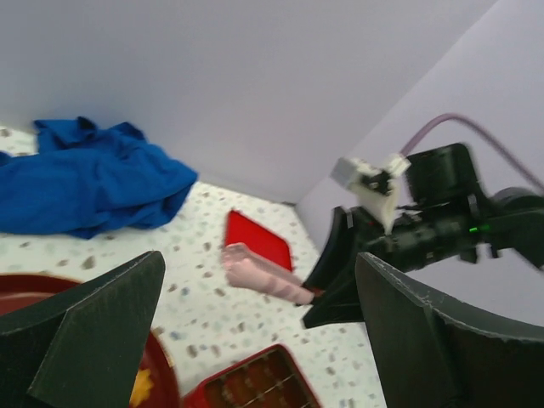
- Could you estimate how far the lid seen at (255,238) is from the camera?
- 77.8 centimetres
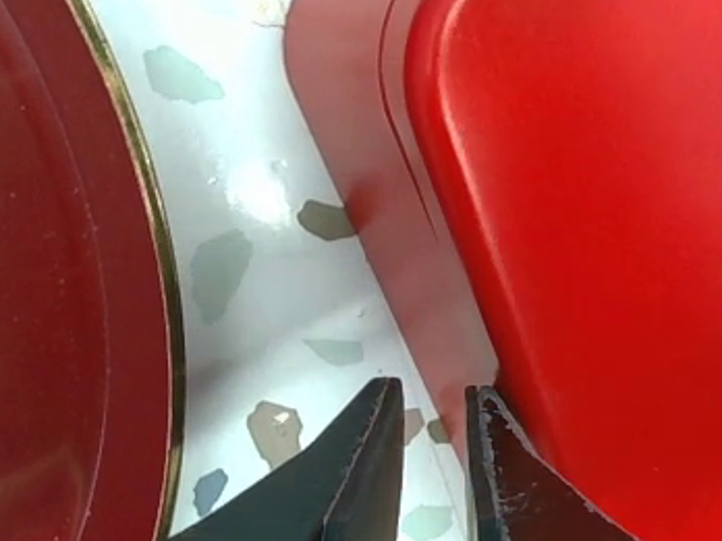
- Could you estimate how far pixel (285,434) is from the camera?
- 19.3 centimetres
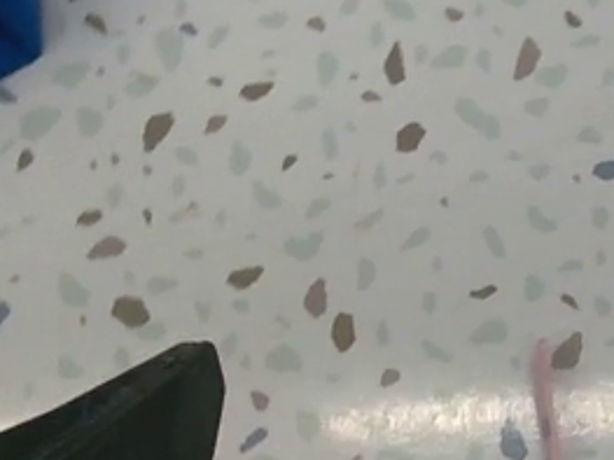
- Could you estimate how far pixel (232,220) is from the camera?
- 51.1 centimetres
